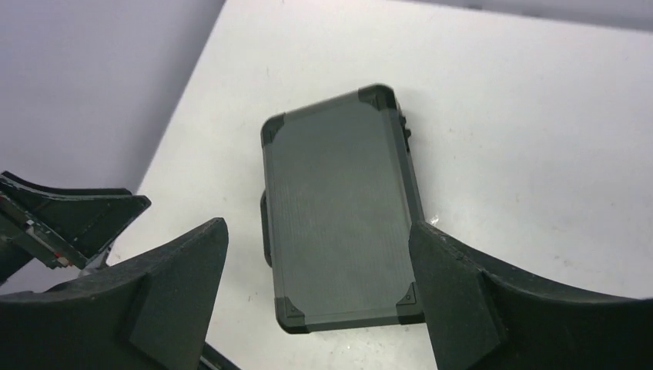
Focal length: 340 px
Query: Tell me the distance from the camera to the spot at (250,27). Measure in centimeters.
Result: roughly 72 cm
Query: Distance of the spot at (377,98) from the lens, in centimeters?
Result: roughly 46 cm
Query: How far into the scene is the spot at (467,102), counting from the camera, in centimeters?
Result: roughly 52 cm
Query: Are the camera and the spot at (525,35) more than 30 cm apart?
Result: yep
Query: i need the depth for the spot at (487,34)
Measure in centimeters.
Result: roughly 53 cm
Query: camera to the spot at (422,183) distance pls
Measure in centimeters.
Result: roughly 52 cm
